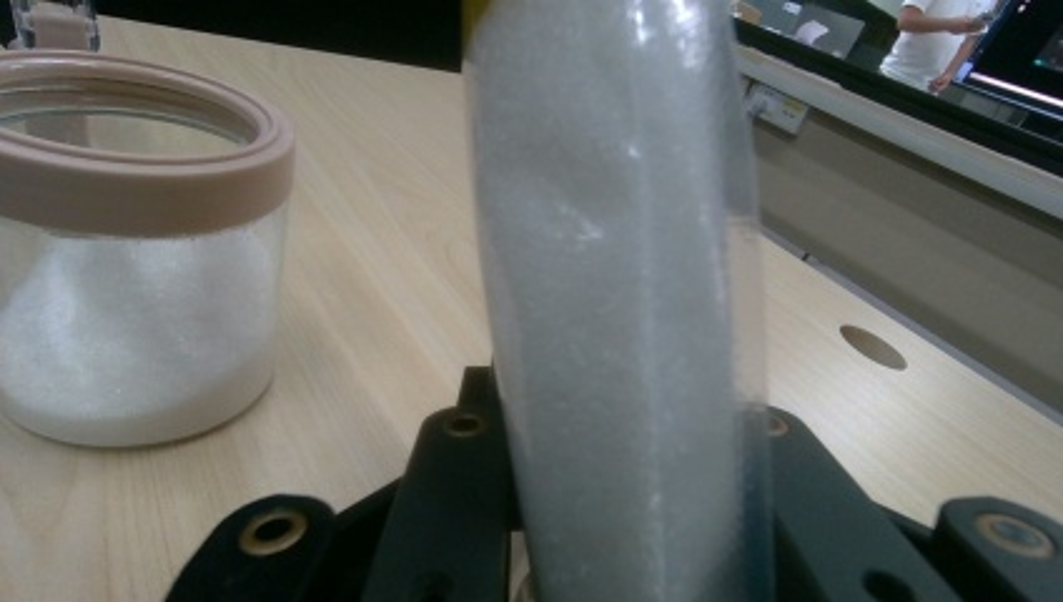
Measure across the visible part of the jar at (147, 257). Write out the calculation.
True size ≈ 11.5 cm
Edges: (147, 63), (147, 445)
Size in pixels = 445 - 63 = 382 px
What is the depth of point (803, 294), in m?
0.431
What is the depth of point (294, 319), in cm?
23.4
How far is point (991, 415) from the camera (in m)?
0.360
